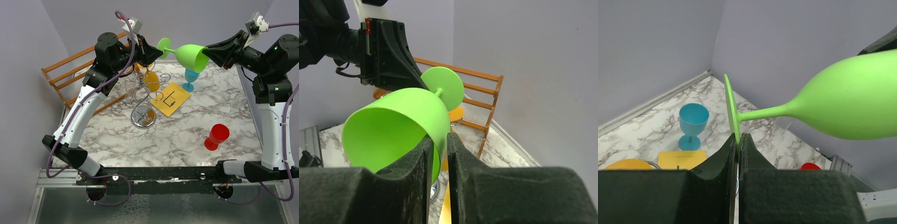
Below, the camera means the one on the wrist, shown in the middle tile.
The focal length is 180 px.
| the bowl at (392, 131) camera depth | 19.2cm. |
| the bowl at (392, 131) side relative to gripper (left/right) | Left. |
